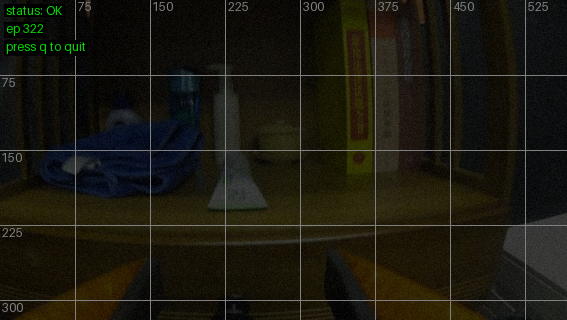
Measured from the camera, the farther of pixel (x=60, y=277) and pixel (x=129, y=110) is pixel (x=129, y=110).
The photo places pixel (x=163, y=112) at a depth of 638 millimetres.
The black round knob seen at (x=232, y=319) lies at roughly 276 millimetres from the camera.
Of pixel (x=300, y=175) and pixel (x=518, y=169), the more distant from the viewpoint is pixel (x=518, y=169).
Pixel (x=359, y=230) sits 317 millimetres from the camera.
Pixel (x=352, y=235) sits 313 millimetres from the camera.
